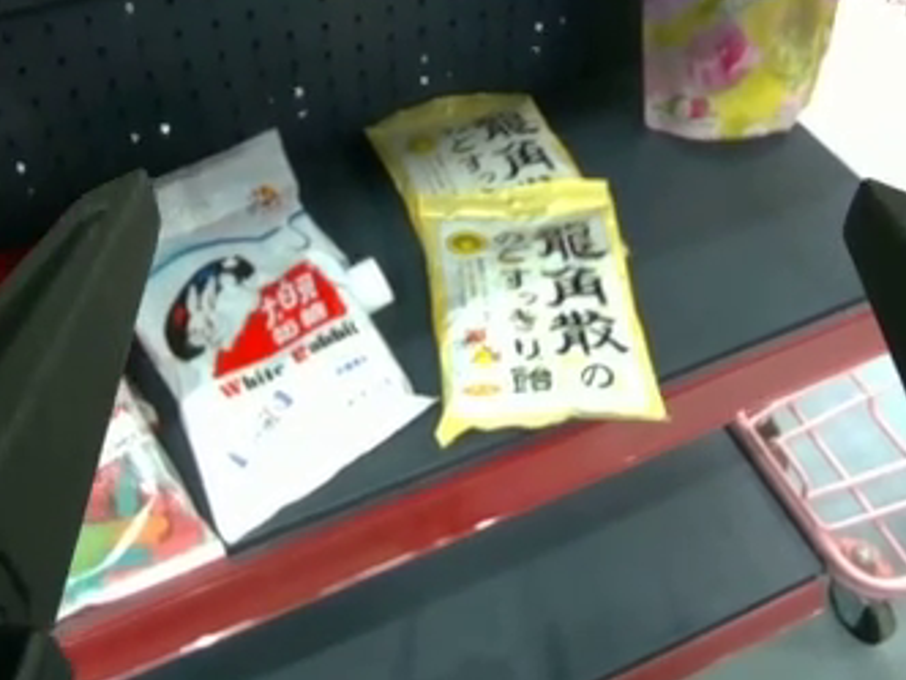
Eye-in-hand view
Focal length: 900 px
Would a person facing the camera need to reach to their right to get the white snack bag seen at (274, 364)?
yes
Would nudging the camera leftward bring the white snack bag seen at (274, 364) closer to the middle of the view?
yes
